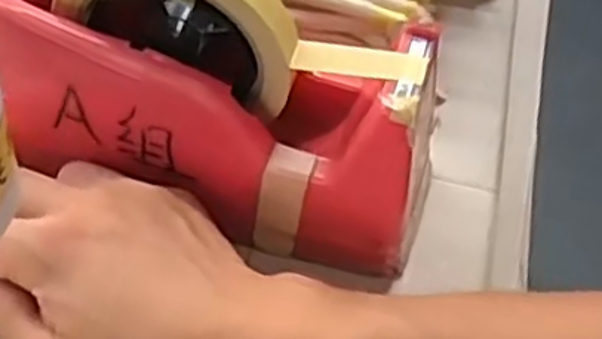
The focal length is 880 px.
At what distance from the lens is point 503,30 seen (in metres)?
0.50

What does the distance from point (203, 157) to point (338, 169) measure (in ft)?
0.18

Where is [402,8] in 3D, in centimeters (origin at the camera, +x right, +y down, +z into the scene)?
(4.9, -7.7, 42.1)

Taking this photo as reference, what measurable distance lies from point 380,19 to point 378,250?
115mm

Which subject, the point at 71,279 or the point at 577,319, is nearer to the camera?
the point at 71,279

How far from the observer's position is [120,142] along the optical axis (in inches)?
14.23

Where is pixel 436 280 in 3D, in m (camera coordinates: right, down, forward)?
(0.059, 0.048, 0.391)

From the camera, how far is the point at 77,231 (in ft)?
1.03

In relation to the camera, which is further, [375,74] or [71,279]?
[375,74]

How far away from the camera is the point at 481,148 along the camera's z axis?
0.44 metres

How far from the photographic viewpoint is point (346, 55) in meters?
0.34

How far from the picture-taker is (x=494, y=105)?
0.46m

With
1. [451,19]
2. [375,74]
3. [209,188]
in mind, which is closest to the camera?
[375,74]

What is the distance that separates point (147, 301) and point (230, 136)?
0.252 ft

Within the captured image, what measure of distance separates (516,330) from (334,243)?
8.6 centimetres

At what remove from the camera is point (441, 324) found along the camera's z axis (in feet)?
1.08

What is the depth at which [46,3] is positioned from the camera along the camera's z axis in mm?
349

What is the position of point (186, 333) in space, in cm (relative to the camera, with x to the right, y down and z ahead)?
(-4.0, 5.7, 30.6)

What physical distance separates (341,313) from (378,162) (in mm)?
58

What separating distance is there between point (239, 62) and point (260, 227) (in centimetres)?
7.3

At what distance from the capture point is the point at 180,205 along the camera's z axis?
0.35 metres

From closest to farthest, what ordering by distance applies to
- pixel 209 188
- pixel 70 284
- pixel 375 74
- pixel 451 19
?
pixel 70 284 < pixel 375 74 < pixel 209 188 < pixel 451 19

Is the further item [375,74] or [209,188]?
[209,188]
